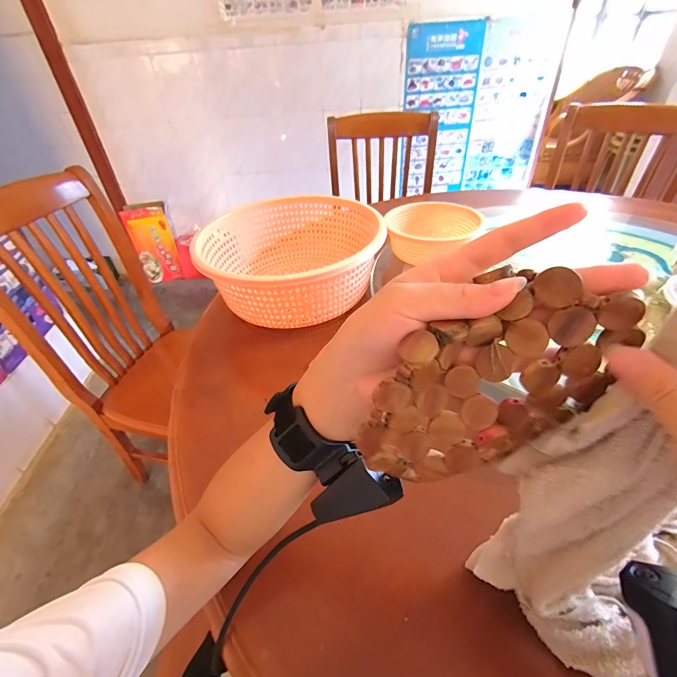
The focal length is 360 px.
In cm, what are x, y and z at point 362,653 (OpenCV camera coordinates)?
(1.8, 24.1, 27.4)

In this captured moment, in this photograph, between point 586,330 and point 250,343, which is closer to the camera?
point 586,330

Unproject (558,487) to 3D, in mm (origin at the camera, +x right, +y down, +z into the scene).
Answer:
(116, 79, 189)

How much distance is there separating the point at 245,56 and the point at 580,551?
230.5cm

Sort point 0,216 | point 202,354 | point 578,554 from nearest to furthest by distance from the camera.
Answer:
point 578,554, point 202,354, point 0,216

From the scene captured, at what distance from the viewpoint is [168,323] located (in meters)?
1.220

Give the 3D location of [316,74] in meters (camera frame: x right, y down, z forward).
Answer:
(-0.113, -1.366, 1.852)

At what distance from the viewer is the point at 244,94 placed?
6.209 ft

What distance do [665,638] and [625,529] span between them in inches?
1.91

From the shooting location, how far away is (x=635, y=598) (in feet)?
0.621

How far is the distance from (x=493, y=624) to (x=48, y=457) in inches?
62.93

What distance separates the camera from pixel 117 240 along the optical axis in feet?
3.354

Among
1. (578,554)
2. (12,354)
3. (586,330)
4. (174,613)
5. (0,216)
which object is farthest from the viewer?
(12,354)

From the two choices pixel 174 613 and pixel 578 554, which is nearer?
pixel 578 554

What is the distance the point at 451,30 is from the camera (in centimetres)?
172.0

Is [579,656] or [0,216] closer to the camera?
[579,656]

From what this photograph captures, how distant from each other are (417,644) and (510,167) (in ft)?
7.962

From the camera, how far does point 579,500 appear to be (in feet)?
0.604

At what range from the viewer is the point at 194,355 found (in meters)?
0.564

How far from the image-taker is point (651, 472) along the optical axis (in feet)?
0.553

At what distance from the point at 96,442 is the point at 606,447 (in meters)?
1.615

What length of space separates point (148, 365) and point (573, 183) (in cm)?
163.0

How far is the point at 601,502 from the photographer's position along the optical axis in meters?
0.183
